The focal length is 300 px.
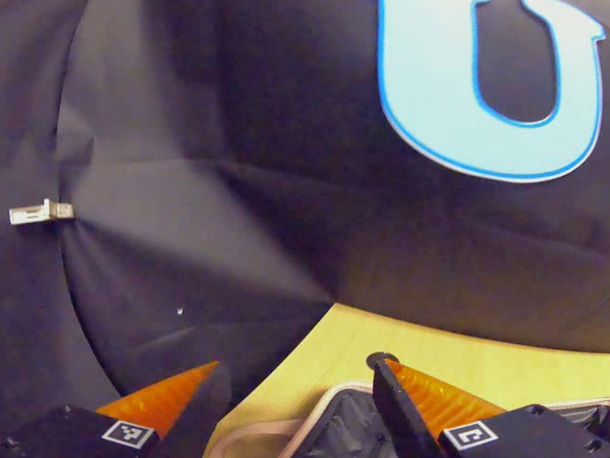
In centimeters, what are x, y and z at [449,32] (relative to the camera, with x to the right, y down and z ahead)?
(16.1, -24.9, 23.4)

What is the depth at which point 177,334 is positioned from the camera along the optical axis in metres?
0.491

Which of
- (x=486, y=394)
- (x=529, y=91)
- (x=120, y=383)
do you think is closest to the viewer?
(x=529, y=91)

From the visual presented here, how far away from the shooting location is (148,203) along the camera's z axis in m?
0.436

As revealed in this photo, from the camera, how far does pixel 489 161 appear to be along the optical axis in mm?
294

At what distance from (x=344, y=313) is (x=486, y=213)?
0.345 m

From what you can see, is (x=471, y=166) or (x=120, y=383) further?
(x=120, y=383)

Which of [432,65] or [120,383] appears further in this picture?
[120,383]

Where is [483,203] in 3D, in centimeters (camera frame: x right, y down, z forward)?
(22.4, -3.7, 32.7)

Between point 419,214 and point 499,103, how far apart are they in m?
0.196

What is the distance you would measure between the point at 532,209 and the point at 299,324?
48.5 centimetres

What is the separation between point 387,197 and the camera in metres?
0.390

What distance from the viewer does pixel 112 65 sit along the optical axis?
348mm

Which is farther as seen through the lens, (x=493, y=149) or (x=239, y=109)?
(x=239, y=109)

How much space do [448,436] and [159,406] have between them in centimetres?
10.1

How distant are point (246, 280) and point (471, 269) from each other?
0.385 meters

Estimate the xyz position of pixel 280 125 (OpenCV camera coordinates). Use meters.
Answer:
(-0.034, -0.165, 0.397)

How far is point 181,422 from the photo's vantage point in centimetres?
7.8

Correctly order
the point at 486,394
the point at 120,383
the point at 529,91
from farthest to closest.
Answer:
the point at 120,383 > the point at 486,394 > the point at 529,91

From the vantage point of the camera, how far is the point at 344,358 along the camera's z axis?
43.6 centimetres

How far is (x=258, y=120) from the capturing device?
40.5cm

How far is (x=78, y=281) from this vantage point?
0.381 meters

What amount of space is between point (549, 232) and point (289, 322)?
503 millimetres
